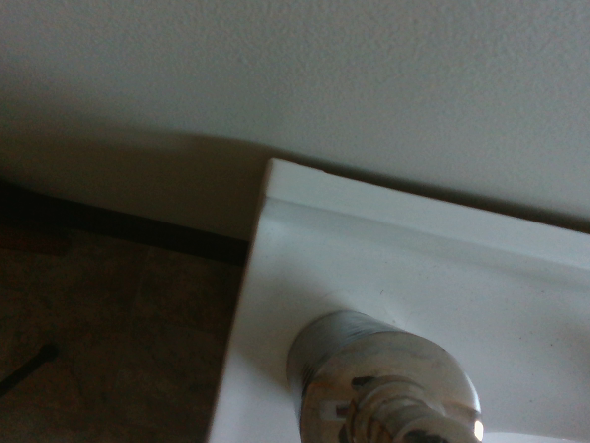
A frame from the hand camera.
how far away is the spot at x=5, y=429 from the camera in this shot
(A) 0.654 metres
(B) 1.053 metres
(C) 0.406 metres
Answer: B
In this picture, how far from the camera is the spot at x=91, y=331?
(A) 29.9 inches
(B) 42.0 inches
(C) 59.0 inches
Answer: B
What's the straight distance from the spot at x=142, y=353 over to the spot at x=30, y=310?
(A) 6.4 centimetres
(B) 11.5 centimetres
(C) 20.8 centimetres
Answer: C
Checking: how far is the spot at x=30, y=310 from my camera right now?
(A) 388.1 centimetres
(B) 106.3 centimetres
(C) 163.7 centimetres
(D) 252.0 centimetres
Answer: B
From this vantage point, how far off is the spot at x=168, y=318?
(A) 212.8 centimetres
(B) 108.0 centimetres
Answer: B
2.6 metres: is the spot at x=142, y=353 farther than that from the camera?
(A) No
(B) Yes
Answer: A
